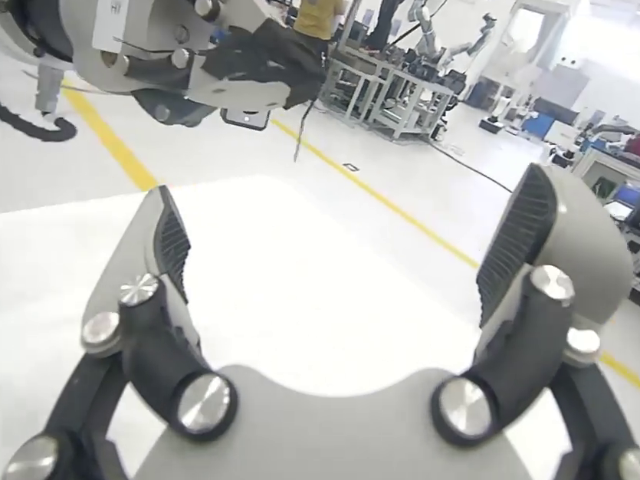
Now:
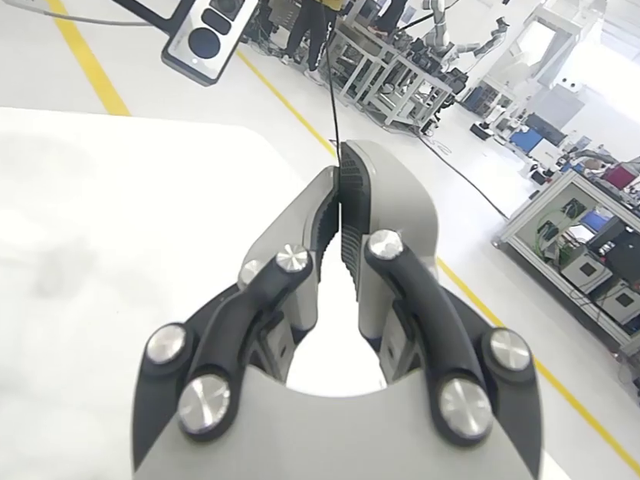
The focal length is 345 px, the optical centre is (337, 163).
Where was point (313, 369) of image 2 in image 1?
hidden
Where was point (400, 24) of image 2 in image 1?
[390, 39]
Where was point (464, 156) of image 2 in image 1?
[479, 154]
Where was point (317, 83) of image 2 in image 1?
[321, 112]
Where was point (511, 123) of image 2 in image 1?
[519, 111]
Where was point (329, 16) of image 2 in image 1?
[321, 46]
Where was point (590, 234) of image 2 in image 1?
[627, 209]
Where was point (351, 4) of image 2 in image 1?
[339, 30]
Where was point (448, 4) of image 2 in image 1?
[433, 11]
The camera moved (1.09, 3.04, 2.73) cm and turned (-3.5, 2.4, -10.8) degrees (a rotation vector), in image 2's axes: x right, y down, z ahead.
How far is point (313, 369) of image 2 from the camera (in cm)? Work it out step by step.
Match in image 1: hidden, so can't triangulate
Depth ≈ 38.7 cm
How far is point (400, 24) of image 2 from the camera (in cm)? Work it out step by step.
Match in image 1: (390, 39)
Lens distortion: small
Corrected for the turn = (390, 39) rotated by (3.5, -2.4, 10.8) degrees = (401, 27)
Parallax in y = 27 - 24 = 3 px, too small to triangulate
Depth ≈ 427.0 cm
